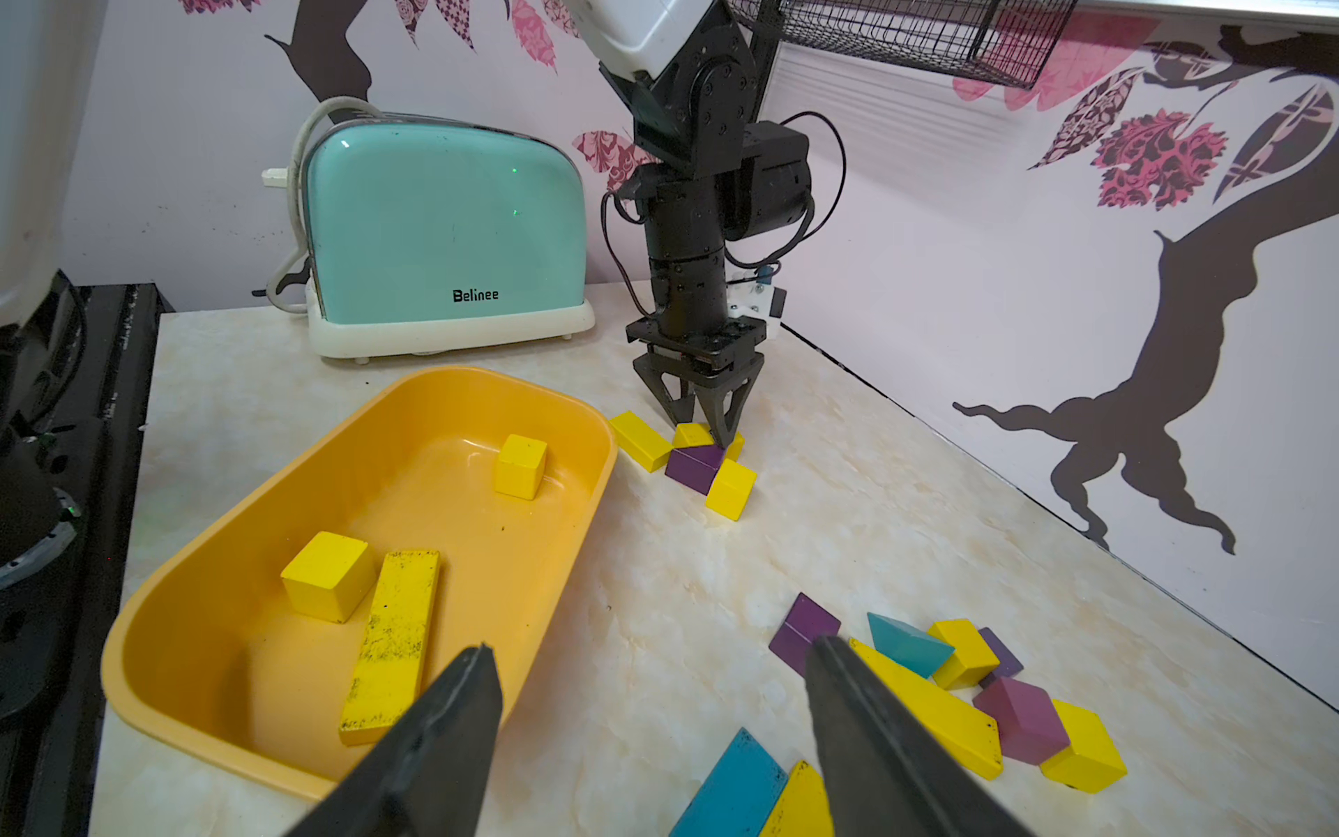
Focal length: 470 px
Shifting my gaze from the mint toaster to the yellow block near x=692, y=434 in this shot, do my eyes move right or left?
=> Right
If the yellow block near x=692, y=434 were picked up and set down right beside the long bar, would it have moved mostly toward the camera or away from the camera?
=> Toward the camera
Which piece, left or right, would the mint toaster land in if the picture were sliced top to bottom at a point between the mint toaster and the yellow block near x=692, y=434?
=> Left
If the two objects were actually the same size, which would look smaller in the image, the long bar or the mint toaster?
=> The mint toaster
Could the gripper sweep through the whole left half of the photo and hit the long bar?
=> No
